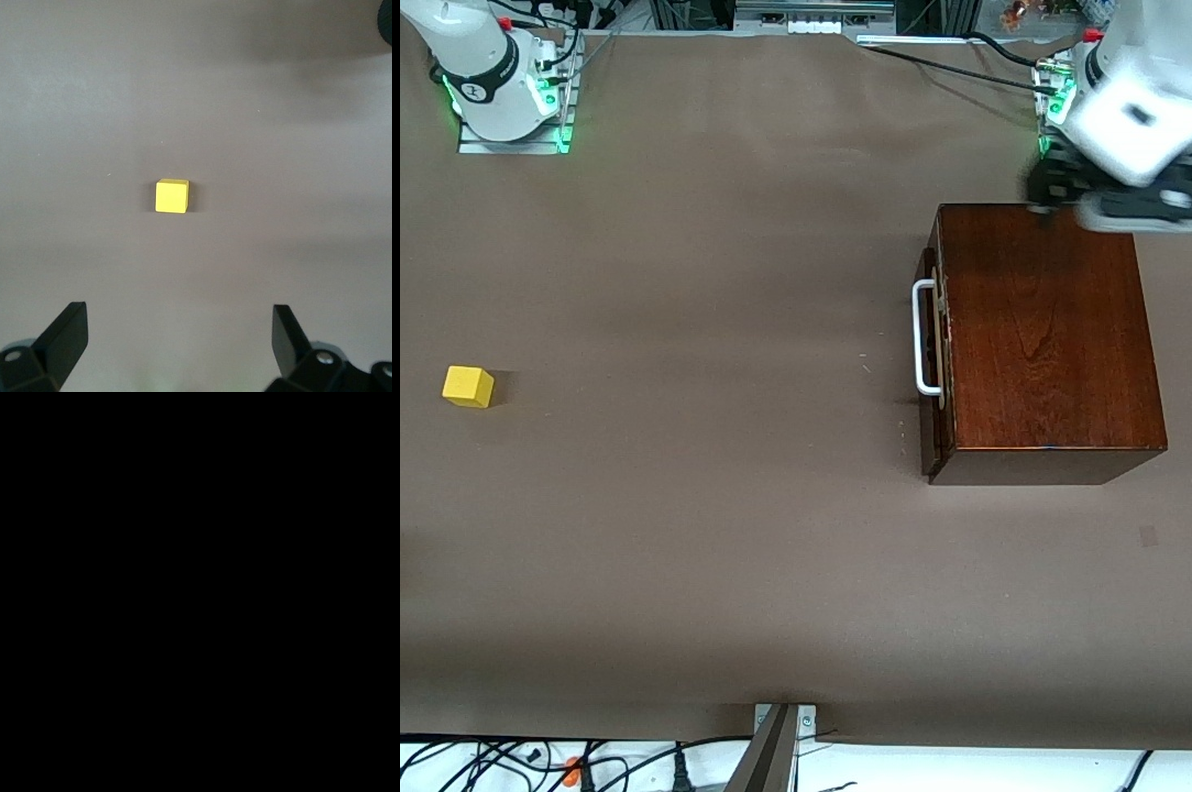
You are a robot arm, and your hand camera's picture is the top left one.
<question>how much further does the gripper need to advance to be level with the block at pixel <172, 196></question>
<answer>35.7 centimeters along the approach axis.</answer>
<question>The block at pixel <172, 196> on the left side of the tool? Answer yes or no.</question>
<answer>Yes</answer>
